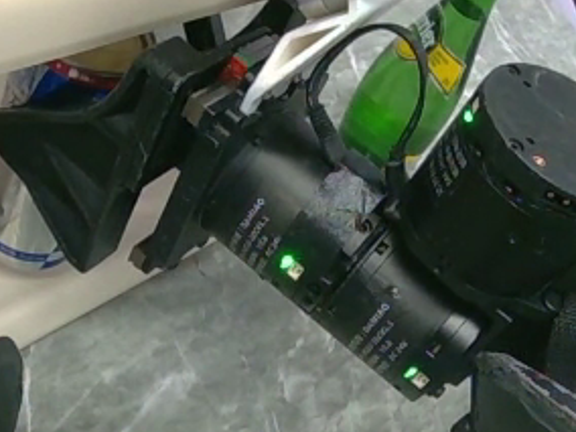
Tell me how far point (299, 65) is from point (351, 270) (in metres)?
0.071

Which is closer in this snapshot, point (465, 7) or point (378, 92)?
point (465, 7)

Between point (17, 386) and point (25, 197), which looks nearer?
point (17, 386)

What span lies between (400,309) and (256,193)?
63mm

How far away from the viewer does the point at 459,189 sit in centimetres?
24.2

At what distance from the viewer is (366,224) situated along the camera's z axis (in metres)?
0.275

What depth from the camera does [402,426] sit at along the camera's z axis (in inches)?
18.71

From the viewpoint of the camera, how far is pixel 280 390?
45.8 centimetres

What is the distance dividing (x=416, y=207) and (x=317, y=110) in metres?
0.062

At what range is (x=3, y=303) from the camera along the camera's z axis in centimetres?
39.4

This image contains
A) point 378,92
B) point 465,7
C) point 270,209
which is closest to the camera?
point 270,209

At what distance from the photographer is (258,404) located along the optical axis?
44.6 centimetres

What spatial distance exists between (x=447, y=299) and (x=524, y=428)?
5.89 inches

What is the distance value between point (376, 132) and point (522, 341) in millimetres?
327

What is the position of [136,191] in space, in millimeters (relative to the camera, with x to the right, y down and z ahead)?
(-53, -8, 278)

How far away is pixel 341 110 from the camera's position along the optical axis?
65.2 centimetres

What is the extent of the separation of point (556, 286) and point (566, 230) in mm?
33

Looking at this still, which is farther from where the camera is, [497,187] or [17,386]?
[497,187]

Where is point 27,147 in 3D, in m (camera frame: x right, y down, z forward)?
(-0.103, -0.027, 0.313)

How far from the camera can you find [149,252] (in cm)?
30.2

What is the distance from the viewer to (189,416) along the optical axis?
42.4 cm

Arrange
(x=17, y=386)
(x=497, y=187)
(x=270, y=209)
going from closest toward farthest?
1. (x=17, y=386)
2. (x=497, y=187)
3. (x=270, y=209)

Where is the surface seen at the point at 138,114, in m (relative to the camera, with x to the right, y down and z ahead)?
(-0.048, -0.033, 0.260)
